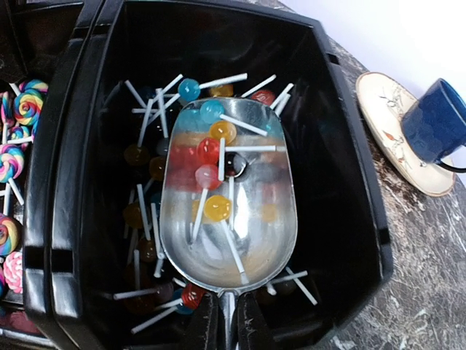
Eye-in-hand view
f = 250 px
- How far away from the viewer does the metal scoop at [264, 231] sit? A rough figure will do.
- around 11 cm
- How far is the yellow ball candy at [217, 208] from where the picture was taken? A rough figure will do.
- around 12 cm
